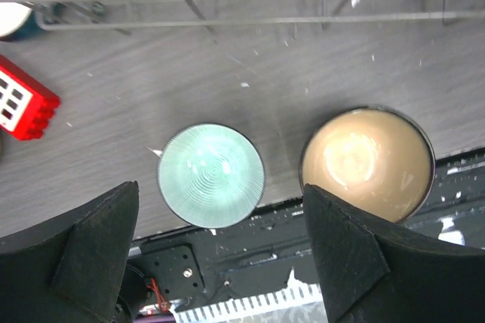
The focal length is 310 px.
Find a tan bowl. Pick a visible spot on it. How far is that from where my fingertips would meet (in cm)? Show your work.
Where the fingertips would meet: pixel (219, 192), depth ≈ 14.9 cm
Tan bowl: pixel (369, 155), depth ≈ 31.8 cm
Forward = object depth − fingertip depth = 31.8 − 14.9 = 16.9 cm
Right of the fingertips ≈ 15.4 cm
Down from the fingertips ≈ -1.8 cm
Total distance = √(forward² + right² + down²) = √(16.9² + 15.4² + (-1.8)²) = 22.9 cm
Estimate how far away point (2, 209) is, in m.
0.420
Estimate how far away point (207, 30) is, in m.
0.348
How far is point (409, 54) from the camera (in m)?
0.326
